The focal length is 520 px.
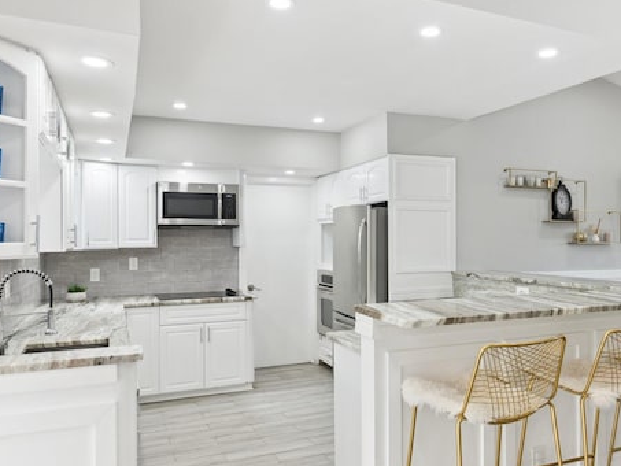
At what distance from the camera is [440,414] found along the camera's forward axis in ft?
7.50

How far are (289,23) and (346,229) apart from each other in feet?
7.85

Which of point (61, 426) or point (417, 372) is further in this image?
point (417, 372)

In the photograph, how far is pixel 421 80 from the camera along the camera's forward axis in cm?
347

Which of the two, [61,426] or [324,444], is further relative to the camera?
[324,444]

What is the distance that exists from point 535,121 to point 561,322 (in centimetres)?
305

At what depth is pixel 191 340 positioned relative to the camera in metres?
4.57

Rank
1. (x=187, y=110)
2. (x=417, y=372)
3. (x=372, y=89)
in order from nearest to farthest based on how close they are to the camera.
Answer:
(x=417, y=372) → (x=372, y=89) → (x=187, y=110)

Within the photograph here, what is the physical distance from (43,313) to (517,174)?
4.14 meters

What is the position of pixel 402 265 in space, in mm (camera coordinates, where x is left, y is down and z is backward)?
(-774, 271, -4272)

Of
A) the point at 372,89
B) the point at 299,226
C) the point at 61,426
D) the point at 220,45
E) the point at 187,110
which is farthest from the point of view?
the point at 299,226

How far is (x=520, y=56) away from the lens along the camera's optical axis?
9.70ft

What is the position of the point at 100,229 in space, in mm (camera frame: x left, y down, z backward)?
(1846, -28, -4682)

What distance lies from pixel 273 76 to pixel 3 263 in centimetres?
201

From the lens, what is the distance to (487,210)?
4661mm

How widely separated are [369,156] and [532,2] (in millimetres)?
2204

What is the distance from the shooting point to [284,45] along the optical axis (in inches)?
116

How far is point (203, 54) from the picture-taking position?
313 cm

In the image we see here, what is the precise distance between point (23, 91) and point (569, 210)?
15.5 feet

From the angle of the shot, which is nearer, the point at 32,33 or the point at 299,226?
the point at 32,33

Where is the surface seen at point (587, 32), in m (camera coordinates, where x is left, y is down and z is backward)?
(-1.42, -1.03, -2.57)

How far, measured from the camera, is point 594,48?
9.06ft

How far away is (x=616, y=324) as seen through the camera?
103 inches
